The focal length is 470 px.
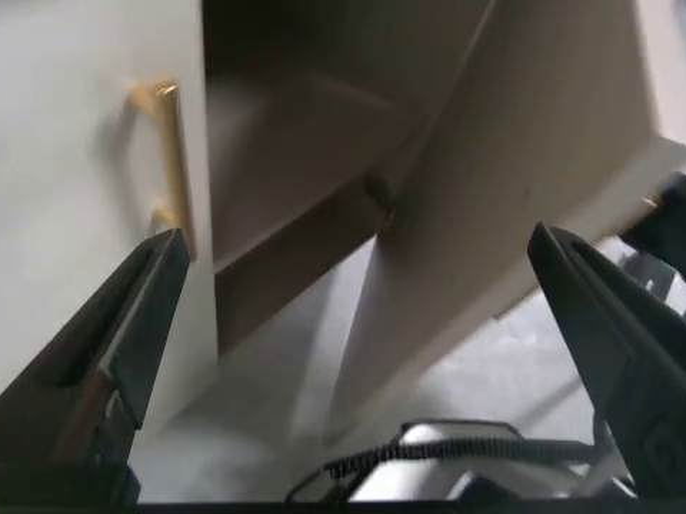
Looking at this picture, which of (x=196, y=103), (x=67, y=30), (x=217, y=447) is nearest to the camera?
(x=67, y=30)

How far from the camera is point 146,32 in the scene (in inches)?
7.14

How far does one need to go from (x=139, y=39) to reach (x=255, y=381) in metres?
0.727

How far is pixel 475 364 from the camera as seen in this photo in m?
0.949

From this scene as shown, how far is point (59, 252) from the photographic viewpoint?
9.33 inches

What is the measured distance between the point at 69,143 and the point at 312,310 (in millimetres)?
751

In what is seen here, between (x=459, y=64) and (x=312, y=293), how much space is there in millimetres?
541

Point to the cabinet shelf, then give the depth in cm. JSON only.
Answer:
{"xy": [297, 157], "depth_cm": 53.8}

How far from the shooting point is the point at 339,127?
574 mm

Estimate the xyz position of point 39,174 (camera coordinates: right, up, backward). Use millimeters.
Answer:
(-128, 35, -191)

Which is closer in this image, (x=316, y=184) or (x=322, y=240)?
(x=316, y=184)

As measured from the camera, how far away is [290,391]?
0.844 metres

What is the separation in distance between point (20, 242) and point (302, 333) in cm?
70.8

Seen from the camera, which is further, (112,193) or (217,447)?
(217,447)

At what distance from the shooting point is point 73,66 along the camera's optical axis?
0.168m

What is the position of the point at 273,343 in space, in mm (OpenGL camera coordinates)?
(-131, -163, -875)

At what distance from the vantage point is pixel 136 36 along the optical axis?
179mm

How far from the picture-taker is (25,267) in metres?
0.225
